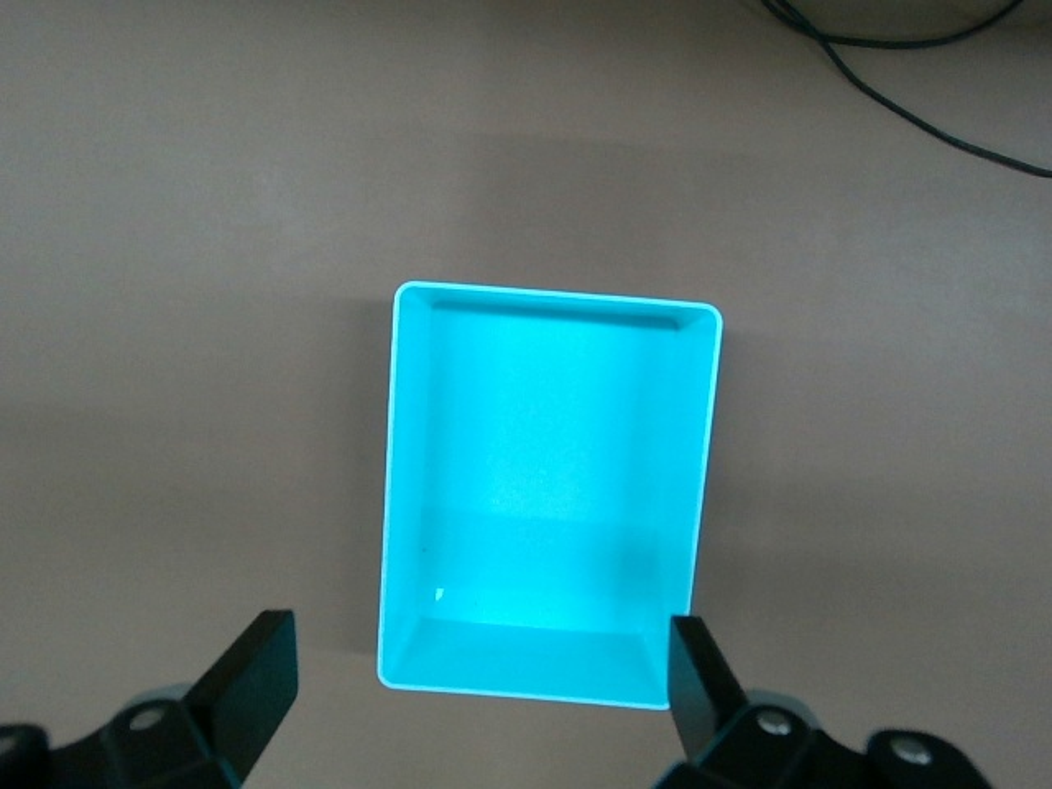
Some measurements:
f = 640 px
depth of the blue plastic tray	58.3 centimeters
